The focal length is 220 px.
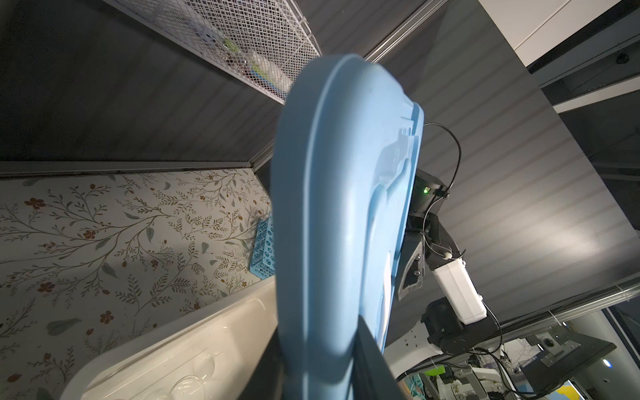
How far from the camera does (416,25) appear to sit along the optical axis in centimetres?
74.6

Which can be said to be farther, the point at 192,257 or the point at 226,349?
the point at 192,257

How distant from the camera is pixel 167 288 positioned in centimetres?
43.1

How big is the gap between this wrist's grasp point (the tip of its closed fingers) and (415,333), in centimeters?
56.4

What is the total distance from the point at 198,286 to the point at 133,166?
0.978 ft

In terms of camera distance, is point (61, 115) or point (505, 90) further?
point (505, 90)

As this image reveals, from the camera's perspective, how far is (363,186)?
0.061 meters

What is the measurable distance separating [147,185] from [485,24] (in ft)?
3.417

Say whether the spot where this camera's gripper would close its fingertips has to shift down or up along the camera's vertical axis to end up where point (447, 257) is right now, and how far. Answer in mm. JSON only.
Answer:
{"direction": "down", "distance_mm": 39}

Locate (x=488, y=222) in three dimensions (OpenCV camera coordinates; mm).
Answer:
(573, 72, 764)

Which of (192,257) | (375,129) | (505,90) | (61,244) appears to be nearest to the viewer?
(375,129)

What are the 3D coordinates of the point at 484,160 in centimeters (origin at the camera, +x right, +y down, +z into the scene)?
(54.4, -12.4, 74.4)

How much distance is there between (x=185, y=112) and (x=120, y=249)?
11.38 inches

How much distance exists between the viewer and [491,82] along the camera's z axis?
2.337 feet

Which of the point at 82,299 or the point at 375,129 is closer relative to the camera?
the point at 375,129

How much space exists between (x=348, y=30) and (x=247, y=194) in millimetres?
564

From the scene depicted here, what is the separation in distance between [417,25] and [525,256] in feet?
2.633

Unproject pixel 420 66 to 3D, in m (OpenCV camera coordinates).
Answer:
(0.341, -0.426, 0.764)

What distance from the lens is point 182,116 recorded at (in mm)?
504

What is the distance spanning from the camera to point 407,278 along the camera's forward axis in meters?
0.285

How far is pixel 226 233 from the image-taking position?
2.060ft

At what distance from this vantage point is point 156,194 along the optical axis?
51.3 cm

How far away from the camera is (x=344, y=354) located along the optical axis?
63mm

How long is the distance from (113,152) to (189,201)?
17.6cm

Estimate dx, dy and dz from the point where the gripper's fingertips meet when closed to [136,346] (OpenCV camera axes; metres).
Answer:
(-0.177, 0.081, 0.123)

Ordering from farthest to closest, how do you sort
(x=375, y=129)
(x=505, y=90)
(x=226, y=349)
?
(x=505, y=90), (x=226, y=349), (x=375, y=129)

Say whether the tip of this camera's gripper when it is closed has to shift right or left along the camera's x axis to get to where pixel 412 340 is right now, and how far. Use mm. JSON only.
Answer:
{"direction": "right", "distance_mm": 224}
